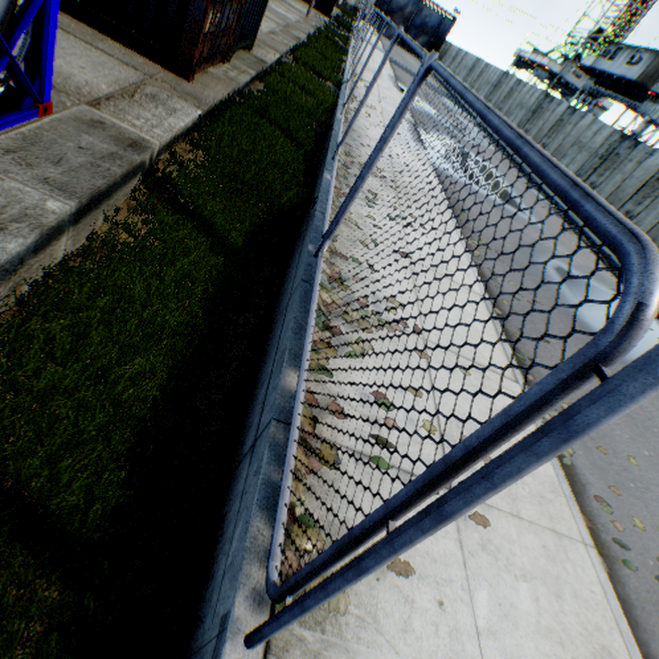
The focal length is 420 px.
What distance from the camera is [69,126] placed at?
429cm

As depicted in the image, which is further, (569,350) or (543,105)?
(543,105)

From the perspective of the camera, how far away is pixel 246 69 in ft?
31.4

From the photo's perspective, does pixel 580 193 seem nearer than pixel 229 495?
Yes

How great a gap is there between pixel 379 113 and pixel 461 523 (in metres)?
13.5

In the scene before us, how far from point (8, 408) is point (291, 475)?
178cm

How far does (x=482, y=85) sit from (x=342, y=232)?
46.0 metres

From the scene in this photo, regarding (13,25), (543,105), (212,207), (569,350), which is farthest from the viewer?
(543,105)

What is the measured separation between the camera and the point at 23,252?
2986mm

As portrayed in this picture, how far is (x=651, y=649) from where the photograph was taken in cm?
349

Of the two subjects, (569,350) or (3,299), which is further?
(569,350)

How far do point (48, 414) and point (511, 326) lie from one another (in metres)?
6.32

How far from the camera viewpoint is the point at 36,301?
337cm

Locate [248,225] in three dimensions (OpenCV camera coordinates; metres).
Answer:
(-1.13, -1.42, 5.71)

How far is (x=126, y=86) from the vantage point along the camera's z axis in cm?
570

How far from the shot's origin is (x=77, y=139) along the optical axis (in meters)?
4.19

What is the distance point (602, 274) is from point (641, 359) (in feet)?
48.8

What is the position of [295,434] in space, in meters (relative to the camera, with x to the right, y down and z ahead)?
(-0.23, 0.67, 2.69)

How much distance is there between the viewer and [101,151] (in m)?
4.25

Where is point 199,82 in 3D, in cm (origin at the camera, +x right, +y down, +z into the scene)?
(-231, -432, 731)

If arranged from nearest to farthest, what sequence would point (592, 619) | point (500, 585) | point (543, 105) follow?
point (500, 585)
point (592, 619)
point (543, 105)

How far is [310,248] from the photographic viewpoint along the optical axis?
4.99 metres

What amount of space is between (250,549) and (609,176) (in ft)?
82.4
